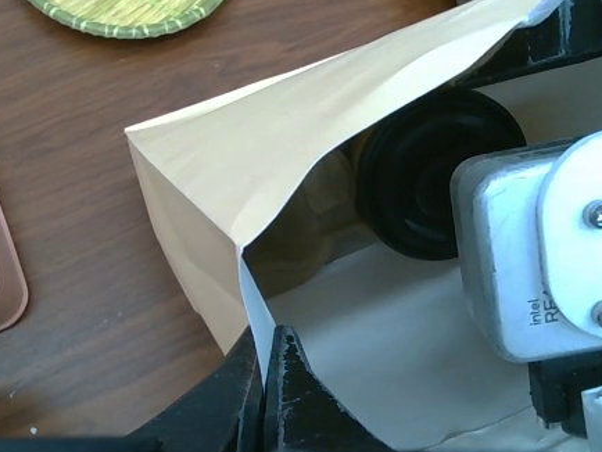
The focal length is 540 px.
Q1. distance from pixel (368, 27) to pixel (189, 85)? I need it in centimetres. Format: JSON
A1. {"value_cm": 16.1}

Q2. distance from pixel (303, 358) to pixel (347, 262)? I need it in centimetres. Format: JSON
A2. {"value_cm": 23.5}

Q3. distance from pixel (136, 214) to pixel (45, 121)? I need it in centimetres. Format: JSON
A3. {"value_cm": 9.5}

Q4. How far away does pixel (347, 262) sit from the point where this was shot? I need it in centimetres. Format: JSON
A4. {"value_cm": 34.6}

Q5. From the camera's point of view, which is nearer: pixel (136, 214) or pixel (303, 358)? Format: JSON
A5. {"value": "pixel (303, 358)"}

Q6. For this image, determine the depth of pixel (50, 275). I need it in centimetres. Format: JSON
A6. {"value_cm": 35.5}

Q7. What is the depth value of pixel (45, 121)? I need it in centimetres. Format: JSON
A7. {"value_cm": 38.6}

